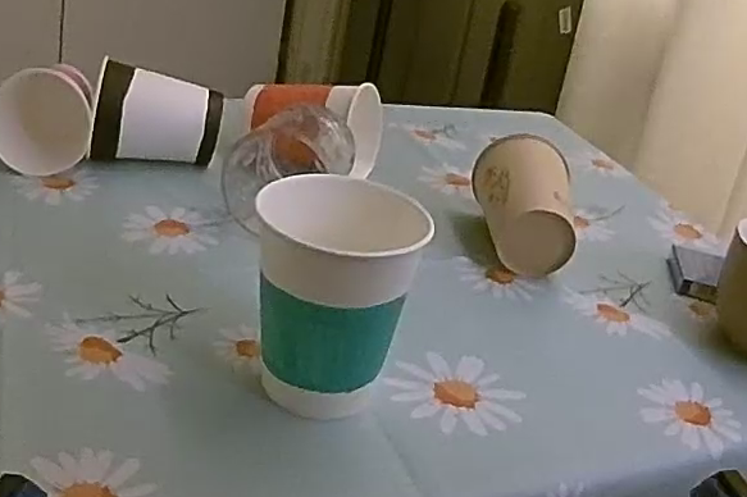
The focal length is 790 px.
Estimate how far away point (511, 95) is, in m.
1.441
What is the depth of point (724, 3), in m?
1.129
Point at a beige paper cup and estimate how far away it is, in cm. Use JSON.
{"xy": [523, 203], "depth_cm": 48.3}
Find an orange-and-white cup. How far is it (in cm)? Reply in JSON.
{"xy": [367, 126], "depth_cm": 58.1}
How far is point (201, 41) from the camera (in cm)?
170.2
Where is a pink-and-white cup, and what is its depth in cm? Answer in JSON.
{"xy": [36, 133], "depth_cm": 50.3}
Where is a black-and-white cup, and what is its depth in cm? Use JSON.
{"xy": [154, 114], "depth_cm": 52.6}
